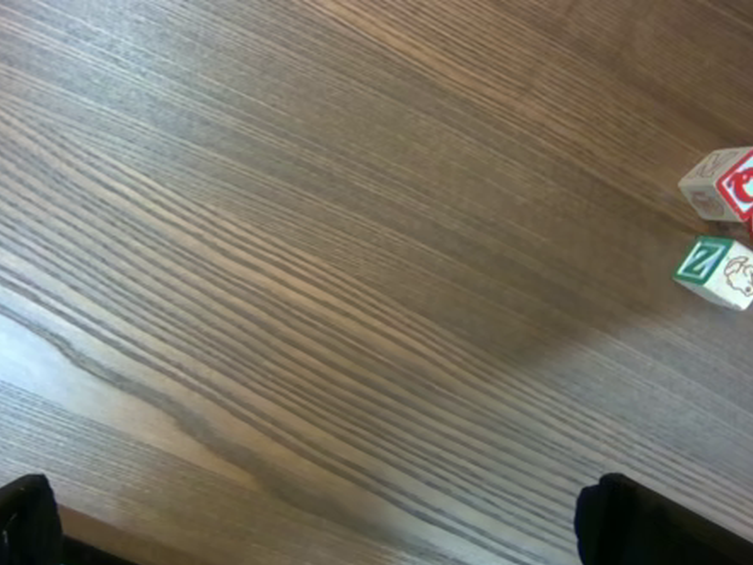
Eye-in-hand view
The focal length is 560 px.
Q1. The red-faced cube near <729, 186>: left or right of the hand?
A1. right

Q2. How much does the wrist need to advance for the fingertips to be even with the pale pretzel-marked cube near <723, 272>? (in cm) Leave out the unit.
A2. 21.4

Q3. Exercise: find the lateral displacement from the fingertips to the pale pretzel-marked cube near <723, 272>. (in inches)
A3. right 8.7

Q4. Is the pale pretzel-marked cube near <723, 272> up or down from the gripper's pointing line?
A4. down

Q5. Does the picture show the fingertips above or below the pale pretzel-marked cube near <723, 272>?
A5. below

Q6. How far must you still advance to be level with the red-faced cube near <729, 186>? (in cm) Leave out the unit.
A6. 22.6

